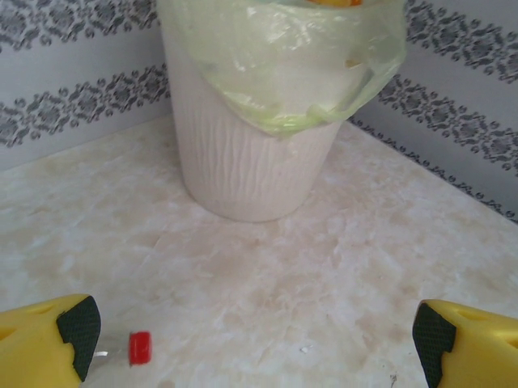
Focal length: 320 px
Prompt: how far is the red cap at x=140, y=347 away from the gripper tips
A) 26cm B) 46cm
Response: A

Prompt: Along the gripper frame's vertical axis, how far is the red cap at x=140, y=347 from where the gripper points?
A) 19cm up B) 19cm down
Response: B

